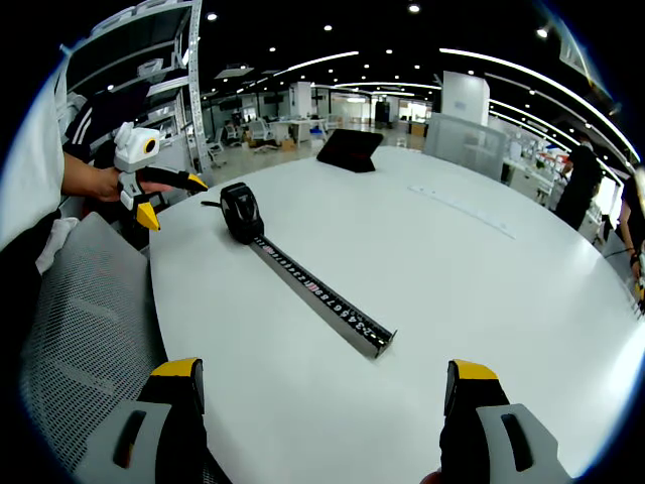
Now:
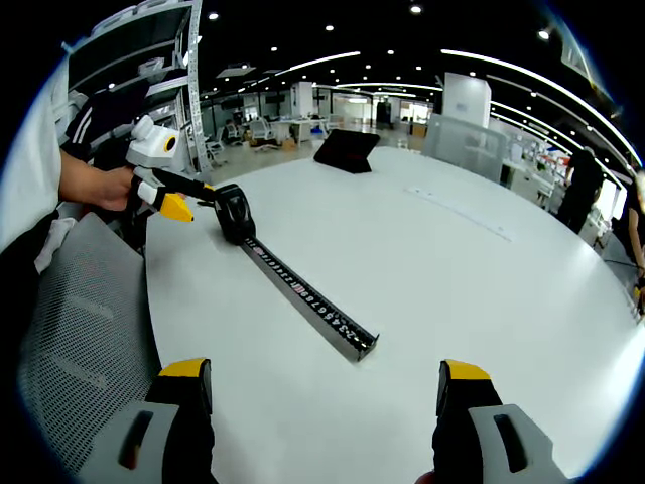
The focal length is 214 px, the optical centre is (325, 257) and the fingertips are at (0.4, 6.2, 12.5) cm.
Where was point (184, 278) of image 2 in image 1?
[191, 278]
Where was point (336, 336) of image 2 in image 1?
[353, 333]
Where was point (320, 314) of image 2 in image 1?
[336, 311]
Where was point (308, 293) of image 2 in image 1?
[323, 292]
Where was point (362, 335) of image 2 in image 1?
[379, 332]
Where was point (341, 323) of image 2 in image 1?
[357, 320]
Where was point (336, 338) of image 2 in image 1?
[352, 335]
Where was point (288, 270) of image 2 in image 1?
[301, 269]
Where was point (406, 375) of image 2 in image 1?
[421, 371]
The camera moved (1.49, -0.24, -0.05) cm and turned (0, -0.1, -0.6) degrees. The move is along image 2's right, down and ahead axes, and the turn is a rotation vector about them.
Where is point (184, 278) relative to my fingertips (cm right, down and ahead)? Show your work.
Same point in image 1: (191, 278)
Lens distortion: too large to triangulate
Depth: about 25.9 cm
Right of the camera: about -20.2 cm
Down from the camera: about 3.1 cm
Offset = (right, down, depth) - fingertips = (-20.2, 3.1, 25.9) - (0.4, 6.2, 12.5) = (-20.6, -3.1, 13.4) cm
Is that point where the fingertips would close? no
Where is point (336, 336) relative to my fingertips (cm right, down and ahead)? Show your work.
Same point in image 1: (353, 333)
Lens distortion: small
With the camera's turn undone = (353, 333) rotated by (0, 0.1, 0.6) degrees = (353, 333)
Parallax in x = 353 - 336 = 17 px
Pixels from centre = 353 - 325 = 28 px
Depth = (focal length * move right - pixels from centre * move ahead) / parallax = (214 * 1.49 - 28 * (-0.05)) / 17 = (318.86 - (-1.4)) / 17 = 320.26 / 17 = 18.8 cm
Right of the camera: about 1.0 cm
Down from the camera: about 7.3 cm
Offset = (right, down, depth) - fingertips = (1.0, 7.3, 18.8) - (0.4, 6.2, 12.5) = (0.6, 1.1, 6.3) cm
Is that point where the fingertips would close? no
